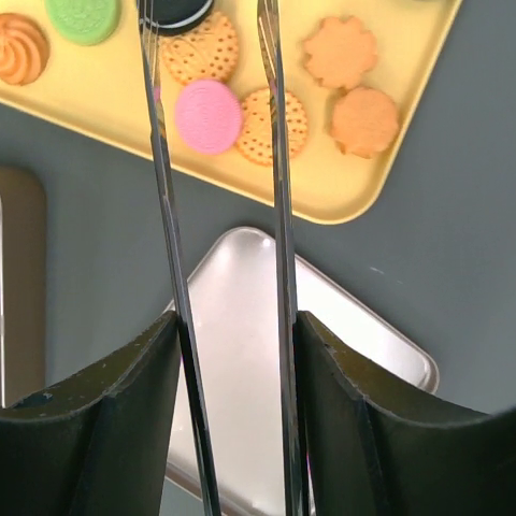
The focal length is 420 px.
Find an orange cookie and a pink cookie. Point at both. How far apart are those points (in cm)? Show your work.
Orange cookie: pixel (340, 51), depth: about 25.2 cm
Pink cookie: pixel (209, 115), depth: about 25.7 cm
Difference in the image plane: about 8.8 cm
Depth difference = 25.7 - 25.2 = 0.5 cm
Distance = sqrt(difference in the image plane^2 + depth difference^2) = sqrt(8.8^2 + 0.5^2) = 8.8 cm
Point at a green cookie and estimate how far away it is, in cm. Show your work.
Position in the image: (87, 22)
Edges: (52, 23), (117, 23)
Span in the image = 117 - 52 = 65 px
Real span: about 4.0 cm
Depth = focal length * real span / span in the image = 420 * 4.0 / 65 = 25.8 cm
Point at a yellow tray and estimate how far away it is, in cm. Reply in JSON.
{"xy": [89, 90], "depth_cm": 26.7}
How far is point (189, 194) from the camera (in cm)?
28.1
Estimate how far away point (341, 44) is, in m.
0.25
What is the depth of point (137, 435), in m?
0.08
